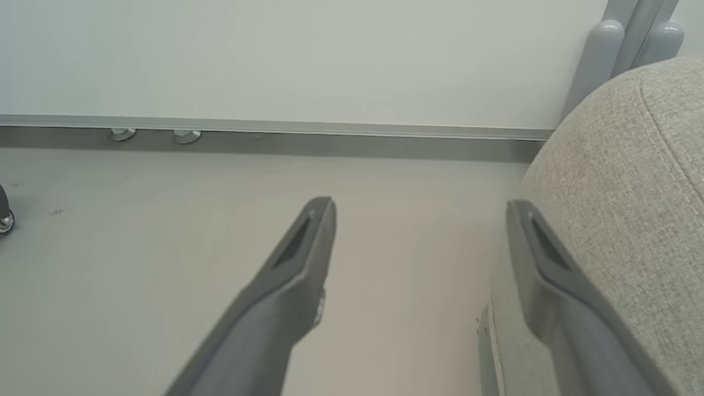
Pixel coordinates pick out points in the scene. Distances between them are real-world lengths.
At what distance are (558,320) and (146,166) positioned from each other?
0.689m

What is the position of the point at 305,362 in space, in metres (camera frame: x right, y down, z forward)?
(-0.046, 0.168, 0.458)

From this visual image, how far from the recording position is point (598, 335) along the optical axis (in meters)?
0.068

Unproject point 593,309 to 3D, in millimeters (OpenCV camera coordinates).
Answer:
(42, 20, 72)

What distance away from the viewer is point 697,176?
16.1 centimetres

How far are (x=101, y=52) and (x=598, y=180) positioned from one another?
57.3 cm

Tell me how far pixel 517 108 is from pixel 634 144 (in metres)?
0.368

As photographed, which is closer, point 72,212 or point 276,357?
point 276,357

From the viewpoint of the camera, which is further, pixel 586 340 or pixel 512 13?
pixel 512 13

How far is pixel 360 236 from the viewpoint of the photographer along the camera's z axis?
1.828ft

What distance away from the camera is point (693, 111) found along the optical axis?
0.181m

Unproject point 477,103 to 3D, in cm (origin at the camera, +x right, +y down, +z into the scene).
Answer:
(16.4, -12.2, 54.1)

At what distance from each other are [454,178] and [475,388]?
290mm

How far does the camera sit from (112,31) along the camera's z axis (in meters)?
0.522

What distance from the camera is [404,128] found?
585mm

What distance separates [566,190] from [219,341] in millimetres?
206

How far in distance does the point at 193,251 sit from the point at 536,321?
20.90 inches

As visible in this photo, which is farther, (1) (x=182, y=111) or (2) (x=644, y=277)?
(1) (x=182, y=111)

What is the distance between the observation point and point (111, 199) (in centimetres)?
62.9

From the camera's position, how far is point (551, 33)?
460mm

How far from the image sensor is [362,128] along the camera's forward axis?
59.3cm

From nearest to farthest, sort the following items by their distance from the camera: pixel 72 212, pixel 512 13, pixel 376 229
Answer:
pixel 512 13
pixel 376 229
pixel 72 212

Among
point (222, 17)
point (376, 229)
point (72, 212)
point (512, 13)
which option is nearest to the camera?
point (512, 13)
